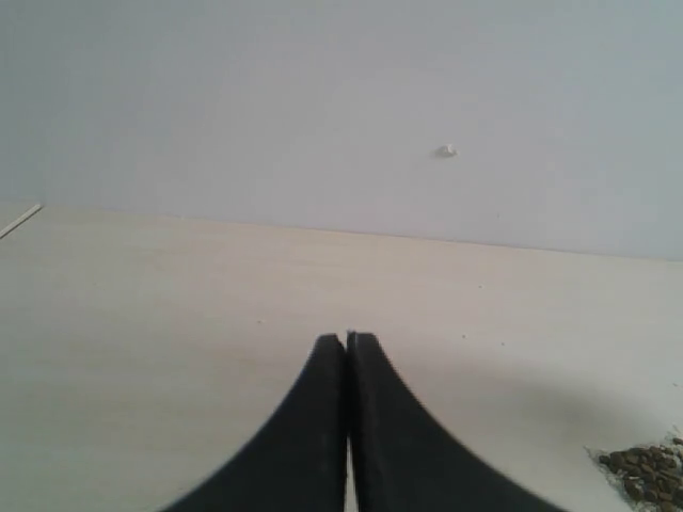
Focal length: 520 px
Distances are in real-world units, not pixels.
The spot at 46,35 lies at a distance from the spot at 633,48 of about 68.5 centimetres.
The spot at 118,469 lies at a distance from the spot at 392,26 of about 51.4 centimetres.
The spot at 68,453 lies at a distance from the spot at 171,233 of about 36.2 centimetres.
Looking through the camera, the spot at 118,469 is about 35.2 centimetres away.
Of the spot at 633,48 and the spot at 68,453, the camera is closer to the spot at 68,453.
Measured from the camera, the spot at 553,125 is 66.1 centimetres away.
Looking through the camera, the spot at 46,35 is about 62.3 centimetres away.
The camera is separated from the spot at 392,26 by 60.8 centimetres.
